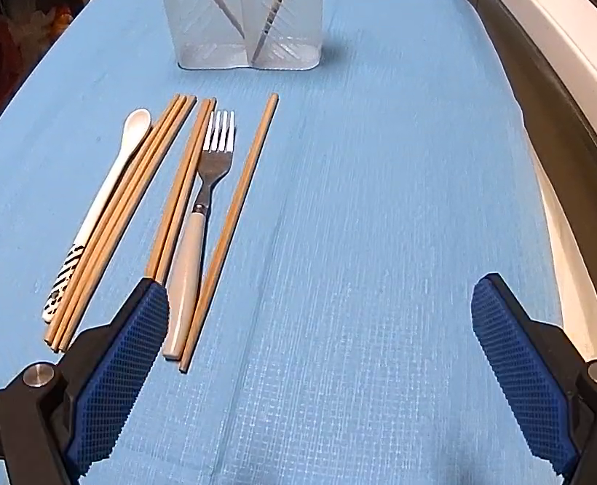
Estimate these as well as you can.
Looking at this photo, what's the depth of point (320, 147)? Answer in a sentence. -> The z-distance from the camera to point (320, 147) is 0.333 m.
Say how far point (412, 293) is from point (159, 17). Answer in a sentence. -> Point (412, 293) and point (159, 17) sit about 0.430 m from each other.
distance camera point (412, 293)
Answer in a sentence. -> Point (412, 293) is at a depth of 0.261 m.
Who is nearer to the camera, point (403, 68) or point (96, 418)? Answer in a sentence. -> Of the two, point (403, 68) and point (96, 418), the one nearest the camera is point (96, 418).
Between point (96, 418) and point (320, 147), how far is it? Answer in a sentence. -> Taking depth into account, point (320, 147) and point (96, 418) are 0.284 m apart.
